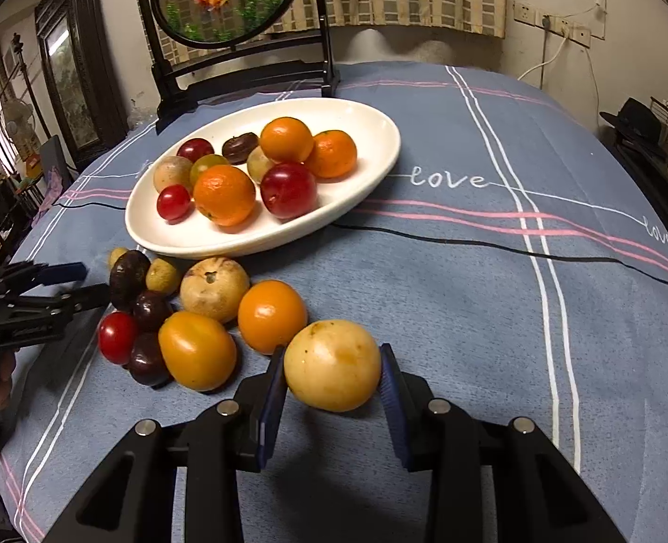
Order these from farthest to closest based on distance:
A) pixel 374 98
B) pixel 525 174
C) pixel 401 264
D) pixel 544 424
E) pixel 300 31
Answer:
pixel 300 31
pixel 374 98
pixel 525 174
pixel 401 264
pixel 544 424

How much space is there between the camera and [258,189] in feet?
0.767

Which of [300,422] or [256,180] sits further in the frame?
[256,180]

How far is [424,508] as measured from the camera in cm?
8.7

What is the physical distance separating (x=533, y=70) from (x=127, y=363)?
4.206 feet

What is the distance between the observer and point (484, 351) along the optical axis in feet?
0.424

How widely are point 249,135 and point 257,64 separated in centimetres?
104.2

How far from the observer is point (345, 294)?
0.531ft

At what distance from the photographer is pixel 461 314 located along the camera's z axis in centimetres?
14.4

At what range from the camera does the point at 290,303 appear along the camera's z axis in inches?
5.28

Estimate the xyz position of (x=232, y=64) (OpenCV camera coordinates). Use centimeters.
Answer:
(-44.1, -90.2, 96.5)

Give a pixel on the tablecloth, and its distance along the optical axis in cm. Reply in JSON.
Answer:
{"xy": [480, 325], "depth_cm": 13.8}

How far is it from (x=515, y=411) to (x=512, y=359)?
0.092 feet

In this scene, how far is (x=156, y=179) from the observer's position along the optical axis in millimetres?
224

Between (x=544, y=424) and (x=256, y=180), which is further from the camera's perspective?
(x=256, y=180)

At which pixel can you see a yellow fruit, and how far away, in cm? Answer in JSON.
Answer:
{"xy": [333, 365], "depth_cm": 9.5}

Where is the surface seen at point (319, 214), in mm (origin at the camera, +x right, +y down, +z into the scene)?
(-8, -32, 159)

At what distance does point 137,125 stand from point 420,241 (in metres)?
1.686

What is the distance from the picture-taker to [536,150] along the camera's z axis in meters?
0.234
